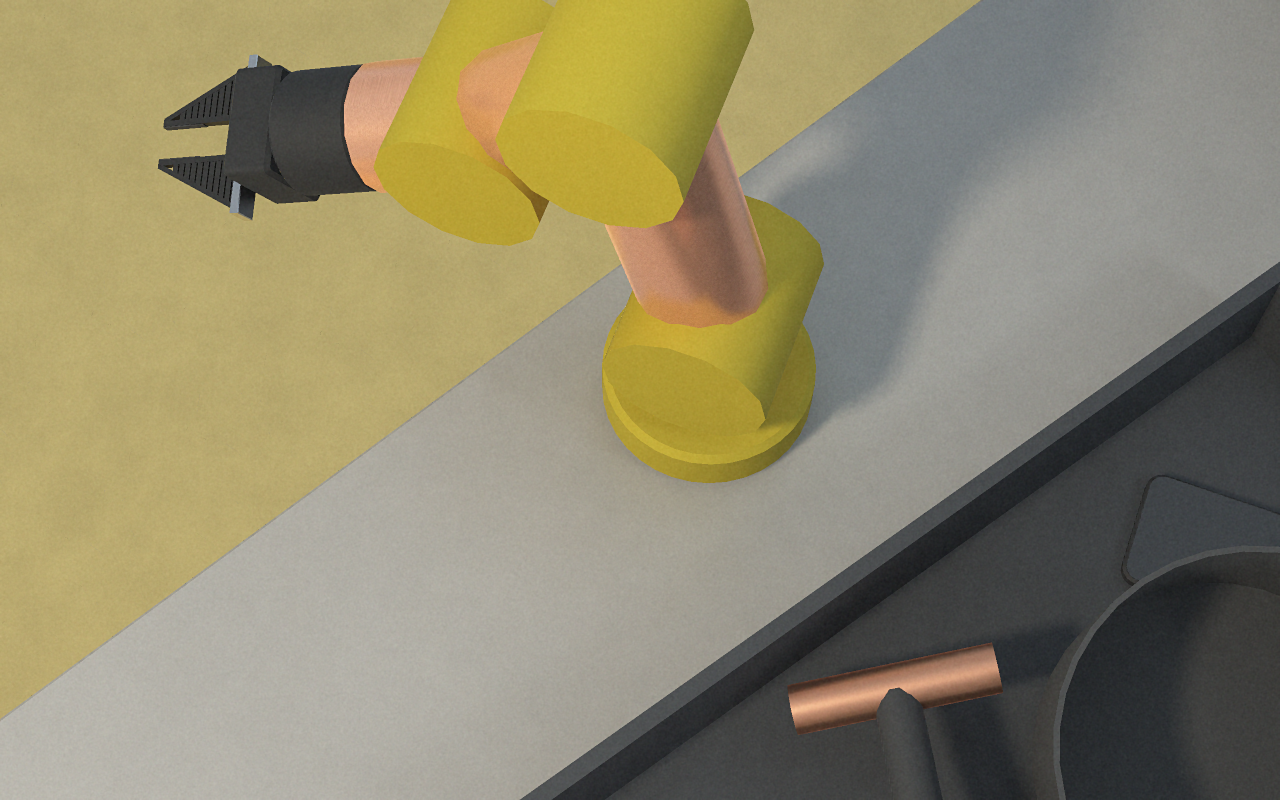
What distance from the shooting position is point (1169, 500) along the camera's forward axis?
1.36 meters

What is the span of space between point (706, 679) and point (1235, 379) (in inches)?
15.17

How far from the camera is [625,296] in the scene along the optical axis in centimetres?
142.1

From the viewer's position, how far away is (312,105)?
128.3cm

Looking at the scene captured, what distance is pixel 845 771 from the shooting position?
51.07 inches

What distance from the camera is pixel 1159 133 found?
1.48 metres

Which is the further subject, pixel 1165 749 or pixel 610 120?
pixel 1165 749

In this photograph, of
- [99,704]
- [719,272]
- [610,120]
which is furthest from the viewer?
[99,704]

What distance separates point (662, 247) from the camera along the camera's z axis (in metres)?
1.19

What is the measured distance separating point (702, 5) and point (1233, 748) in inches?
19.14

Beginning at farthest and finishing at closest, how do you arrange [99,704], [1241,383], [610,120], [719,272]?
[1241,383] > [99,704] > [719,272] > [610,120]

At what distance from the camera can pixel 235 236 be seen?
231.0cm

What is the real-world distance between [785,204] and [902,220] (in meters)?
0.07

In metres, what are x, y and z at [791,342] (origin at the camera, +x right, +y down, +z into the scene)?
(0.082, -0.031, 1.296)

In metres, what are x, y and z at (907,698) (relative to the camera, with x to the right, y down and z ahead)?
(0.139, 0.156, 1.247)

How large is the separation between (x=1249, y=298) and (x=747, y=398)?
30.0 centimetres

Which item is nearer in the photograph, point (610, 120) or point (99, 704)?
point (610, 120)

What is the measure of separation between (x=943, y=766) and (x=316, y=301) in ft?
3.71

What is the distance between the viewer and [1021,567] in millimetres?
1349

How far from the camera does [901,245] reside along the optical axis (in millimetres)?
1439

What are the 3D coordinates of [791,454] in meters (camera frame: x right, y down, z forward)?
(0.087, 0.031, 1.379)

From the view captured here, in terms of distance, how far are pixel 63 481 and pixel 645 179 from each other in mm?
1234

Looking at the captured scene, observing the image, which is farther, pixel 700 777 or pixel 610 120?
pixel 700 777
